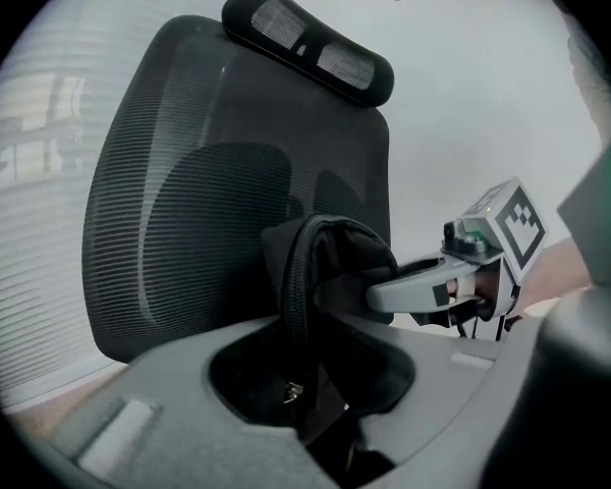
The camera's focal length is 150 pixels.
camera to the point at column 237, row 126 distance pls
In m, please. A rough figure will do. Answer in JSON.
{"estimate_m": 0.14}
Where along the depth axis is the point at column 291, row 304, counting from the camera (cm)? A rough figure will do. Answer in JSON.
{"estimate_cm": 9}
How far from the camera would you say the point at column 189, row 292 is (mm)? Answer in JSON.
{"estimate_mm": 121}
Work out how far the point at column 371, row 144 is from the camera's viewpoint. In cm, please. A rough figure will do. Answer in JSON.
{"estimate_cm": 29}
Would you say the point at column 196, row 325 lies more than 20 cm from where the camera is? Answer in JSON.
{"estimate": false}
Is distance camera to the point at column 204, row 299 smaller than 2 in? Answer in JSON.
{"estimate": false}
